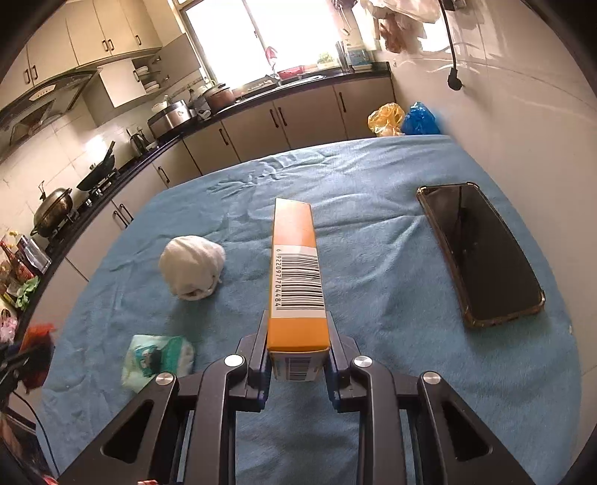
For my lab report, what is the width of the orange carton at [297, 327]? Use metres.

Probably around 0.023 m.

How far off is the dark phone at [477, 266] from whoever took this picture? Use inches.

Somewhere near 5.2 in.

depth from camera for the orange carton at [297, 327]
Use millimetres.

The camera is 87 mm from the orange carton at [297, 327].

